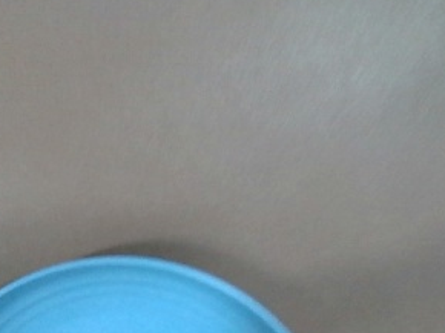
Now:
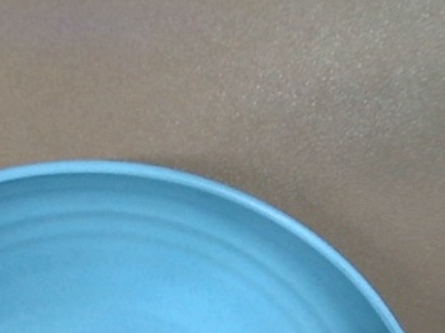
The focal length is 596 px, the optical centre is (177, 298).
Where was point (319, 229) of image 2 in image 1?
[239, 275]
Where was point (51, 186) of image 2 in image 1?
[73, 271]
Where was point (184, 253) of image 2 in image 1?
[154, 300]
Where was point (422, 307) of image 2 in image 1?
[312, 317]
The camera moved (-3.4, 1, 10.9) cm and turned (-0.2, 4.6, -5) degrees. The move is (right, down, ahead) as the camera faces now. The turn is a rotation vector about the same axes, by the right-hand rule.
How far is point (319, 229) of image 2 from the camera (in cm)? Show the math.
Same point in image 1: (239, 275)
Lens distortion: small
Corrected for the turn = (239, 275) rotated by (0.2, -4.6, 5) degrees = (193, 276)
Parallax in x = 193 - 319 = -126 px
Pixels from centre = 193 - 177 = 16 px
Depth = (focal length * move right - pixels from centre * move ahead) / parallax = (596 * (-3.4) - 16 * 10.9) / (-126) = (-2026.4 - 174.4) / (-126) = -2200.8 / (-126) = 17.5 cm
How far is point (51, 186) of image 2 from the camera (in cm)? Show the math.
Same point in image 1: (73, 271)
Lens distortion: small
Corrected for the turn = (73, 271) rotated by (0.2, -4.6, 5) degrees = (26, 257)
Parallax in y = 257 - 186 = 71 px
Pixels from centre = 257 - 298 = -41 px
Depth = (focal length * move down - pixels from centre * move ahead) / parallax = (596 * 1 - (-41) * 10.9) / 71 = (596 - (-446.9)) / 71 = 1042.9 / 71 = 14.7 cm
